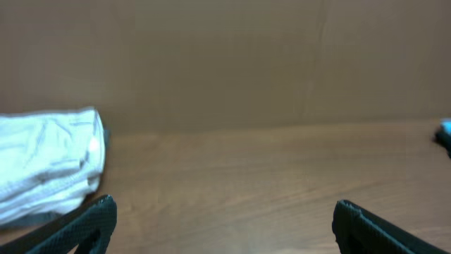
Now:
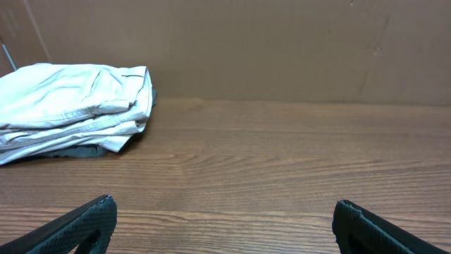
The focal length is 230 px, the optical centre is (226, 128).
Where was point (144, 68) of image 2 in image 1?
[93, 112]
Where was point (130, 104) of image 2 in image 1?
[81, 161]
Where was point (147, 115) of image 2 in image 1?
[100, 170]
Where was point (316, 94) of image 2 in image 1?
[262, 121]
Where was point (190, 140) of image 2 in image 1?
[146, 187]
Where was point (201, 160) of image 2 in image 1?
[157, 210]
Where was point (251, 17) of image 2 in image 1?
[196, 59]
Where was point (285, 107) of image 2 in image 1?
[236, 137]
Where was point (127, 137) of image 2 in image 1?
[80, 198]
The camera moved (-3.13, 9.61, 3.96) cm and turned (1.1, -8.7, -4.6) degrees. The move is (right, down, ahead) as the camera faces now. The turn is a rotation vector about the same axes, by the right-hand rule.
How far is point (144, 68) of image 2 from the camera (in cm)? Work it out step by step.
Same point in image 1: (93, 112)
Lens distortion: small
Corrected for the turn = (93, 112) rotated by (-1.1, 8.7, 4.6) degrees = (138, 109)
Parallax in y = 109 - 68 = 41 px
Pixels from centre = 109 - 128 = -19 px
Depth = (focal length * move down - pixels from centre * move ahead) / parallax = (230 * 9.61 - (-19) * 3.96) / 41 = (2210.3 - (-75.24)) / 41 = 2285.54 / 41 = 55.7 cm
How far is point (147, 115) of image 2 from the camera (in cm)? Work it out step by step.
Same point in image 1: (100, 170)
Lens distortion: small
Corrected for the turn = (100, 170) rotated by (-1.1, 8.7, 4.6) degrees = (139, 163)
Parallax in y = 163 - 115 = 48 px
Pixels from centre = 163 - 128 = 35 px
Depth = (focal length * move down - pixels from centre * move ahead) / parallax = (230 * 9.61 - 35 * 3.96) / 48 = (2210.3 - 138.6) / 48 = 2071.7 / 48 = 43.2 cm
